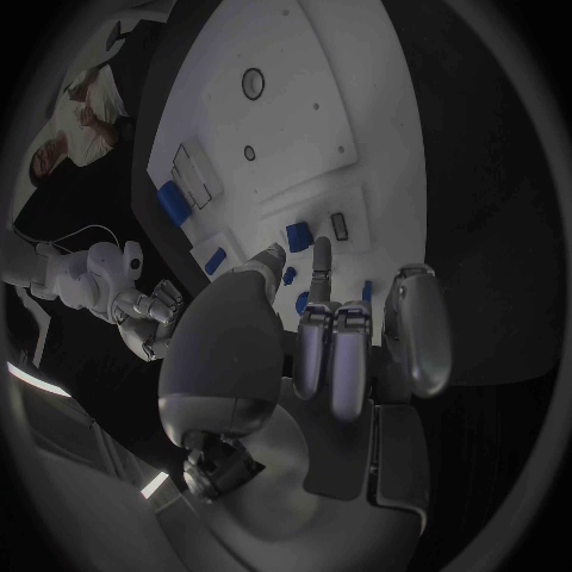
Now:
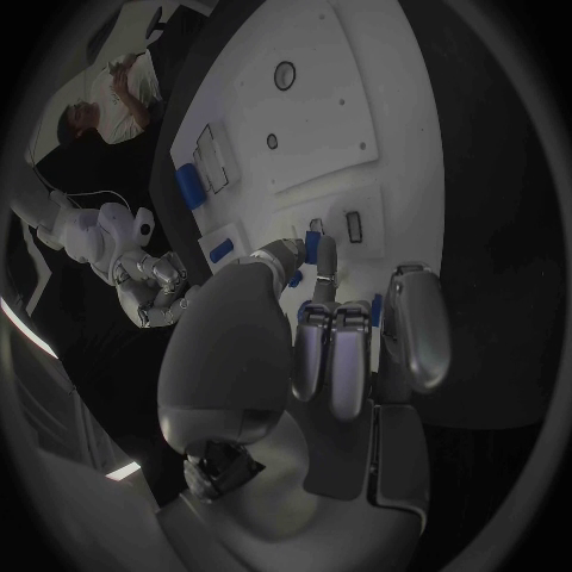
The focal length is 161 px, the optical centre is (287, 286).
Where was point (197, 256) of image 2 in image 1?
[192, 266]
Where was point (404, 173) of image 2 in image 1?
[385, 170]
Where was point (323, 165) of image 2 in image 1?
[303, 172]
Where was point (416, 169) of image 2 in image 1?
[397, 165]
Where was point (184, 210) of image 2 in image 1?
[171, 225]
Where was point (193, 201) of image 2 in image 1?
[179, 217]
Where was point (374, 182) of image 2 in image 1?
[356, 182]
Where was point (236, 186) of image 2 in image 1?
[220, 198]
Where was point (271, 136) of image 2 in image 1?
[247, 148]
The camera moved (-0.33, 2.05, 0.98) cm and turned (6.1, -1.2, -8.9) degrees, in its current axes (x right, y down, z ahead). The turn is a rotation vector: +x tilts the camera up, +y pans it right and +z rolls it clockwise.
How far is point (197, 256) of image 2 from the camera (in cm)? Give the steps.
Match in image 1: (192, 266)
Lens distortion: too large to triangulate
Depth by eye ~ 38.3 cm
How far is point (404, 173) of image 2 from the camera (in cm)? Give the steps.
Match in image 1: (385, 170)
Lens distortion: too large to triangulate
Depth by eye ~ 9.0 cm
